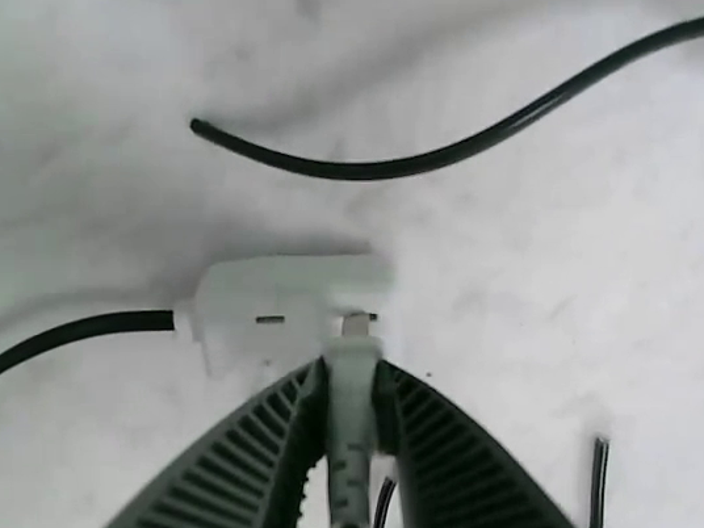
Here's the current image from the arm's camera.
### What is the depth value of the white rectangular outlet block near (273, 313)? No need to be exact.
roughly 6 in

### Is it more than 9.7 in from the camera to point (515, 335)? Reply YES or NO.
NO

### Where along the depth axis is point (33, 431), counting from the camera? No need to be exact.
roughly 7 in

